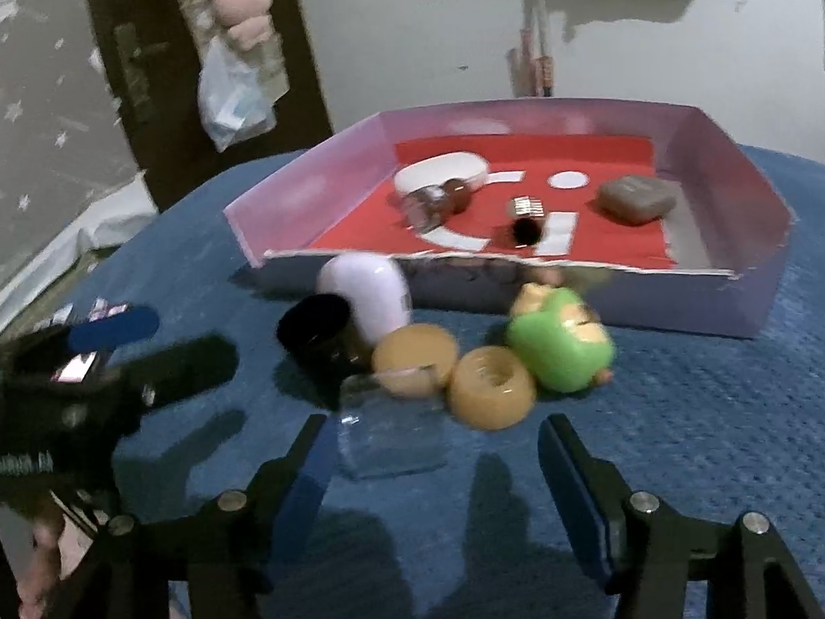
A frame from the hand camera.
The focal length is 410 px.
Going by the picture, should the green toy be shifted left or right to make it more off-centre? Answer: right
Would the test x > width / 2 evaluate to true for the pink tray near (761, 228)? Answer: yes
